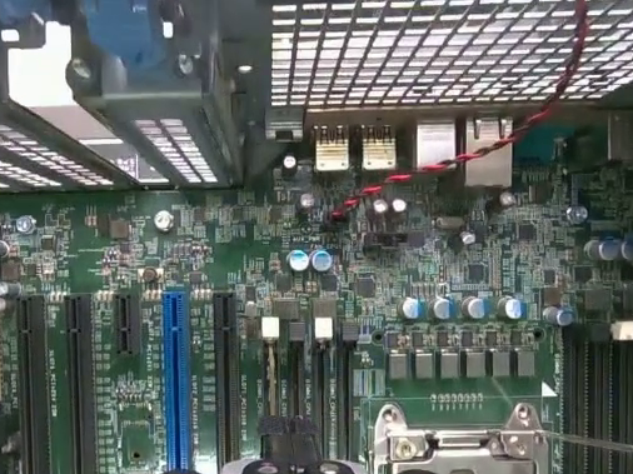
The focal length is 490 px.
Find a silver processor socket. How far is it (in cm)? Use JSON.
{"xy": [462, 445], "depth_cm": 20.4}
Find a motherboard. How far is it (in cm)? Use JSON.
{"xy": [111, 225], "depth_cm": 20.7}
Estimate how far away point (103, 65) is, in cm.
9.7
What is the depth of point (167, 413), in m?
0.204
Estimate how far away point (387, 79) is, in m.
0.143
